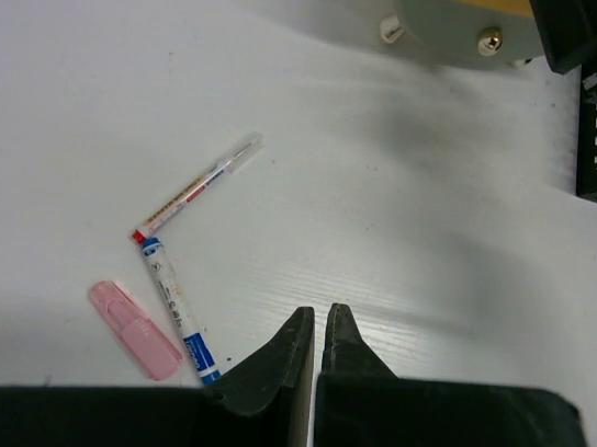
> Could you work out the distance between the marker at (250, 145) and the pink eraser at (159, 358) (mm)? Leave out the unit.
189
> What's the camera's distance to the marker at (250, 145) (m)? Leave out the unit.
0.366
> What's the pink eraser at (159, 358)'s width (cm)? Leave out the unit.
2.5
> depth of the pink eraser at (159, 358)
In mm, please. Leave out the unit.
314
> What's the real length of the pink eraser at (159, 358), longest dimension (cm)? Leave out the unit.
8.7
